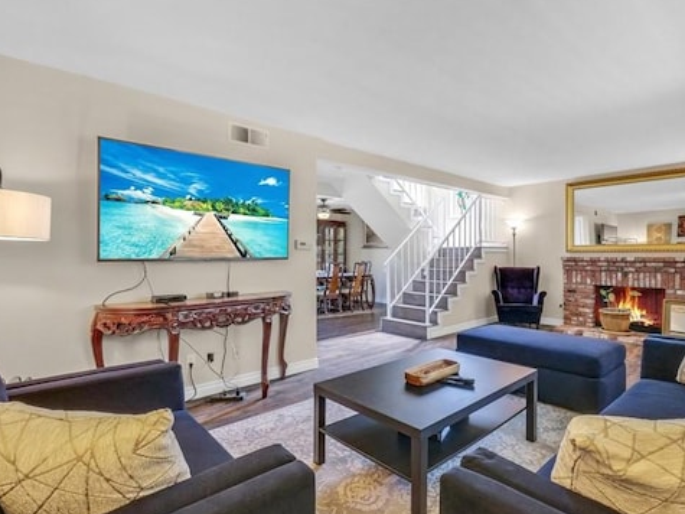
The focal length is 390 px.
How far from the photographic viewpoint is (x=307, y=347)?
3.88 meters

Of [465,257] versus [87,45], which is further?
[465,257]

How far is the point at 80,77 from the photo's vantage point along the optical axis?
273 cm

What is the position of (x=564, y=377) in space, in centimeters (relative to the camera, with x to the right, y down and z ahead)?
(159, 86, 263)

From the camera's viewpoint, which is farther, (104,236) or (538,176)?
(538,176)

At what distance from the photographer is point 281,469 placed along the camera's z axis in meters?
1.04

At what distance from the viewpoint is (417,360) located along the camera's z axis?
8.18 ft

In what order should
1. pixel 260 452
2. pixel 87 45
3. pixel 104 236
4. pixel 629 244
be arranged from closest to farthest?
1. pixel 260 452
2. pixel 87 45
3. pixel 104 236
4. pixel 629 244

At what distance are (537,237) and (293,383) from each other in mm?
4749

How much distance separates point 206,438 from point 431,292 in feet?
15.1

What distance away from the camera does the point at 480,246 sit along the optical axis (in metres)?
6.04

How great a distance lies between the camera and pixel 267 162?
359cm

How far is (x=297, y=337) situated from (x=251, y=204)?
1337 mm

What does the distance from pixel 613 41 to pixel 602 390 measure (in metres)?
2.18

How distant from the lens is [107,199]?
2.78 meters

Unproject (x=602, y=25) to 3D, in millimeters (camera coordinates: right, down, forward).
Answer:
(1338, -1190, 1859)

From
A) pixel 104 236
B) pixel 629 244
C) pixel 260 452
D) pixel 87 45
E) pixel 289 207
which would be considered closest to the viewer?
pixel 260 452

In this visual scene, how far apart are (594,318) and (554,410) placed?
11.7 ft

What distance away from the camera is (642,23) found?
1831mm

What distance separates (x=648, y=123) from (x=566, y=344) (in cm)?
220

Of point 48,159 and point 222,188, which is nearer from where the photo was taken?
point 48,159

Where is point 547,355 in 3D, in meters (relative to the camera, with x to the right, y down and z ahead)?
(1.50, 0.72, 2.70)

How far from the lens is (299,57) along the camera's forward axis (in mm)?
2318
